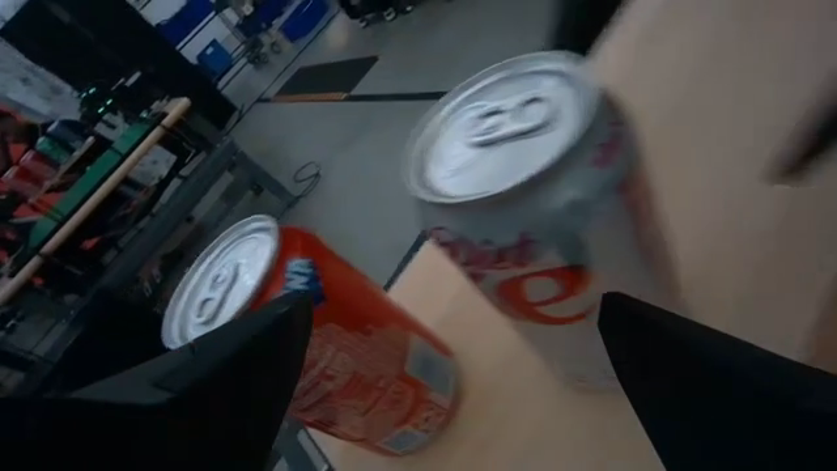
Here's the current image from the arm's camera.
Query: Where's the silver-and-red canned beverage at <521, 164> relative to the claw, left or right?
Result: right
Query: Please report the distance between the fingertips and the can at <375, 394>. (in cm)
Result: 7.3 cm
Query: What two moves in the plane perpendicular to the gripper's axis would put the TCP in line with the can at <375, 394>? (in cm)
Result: left 2.8 cm, down 5.7 cm
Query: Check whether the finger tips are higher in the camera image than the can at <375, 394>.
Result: yes
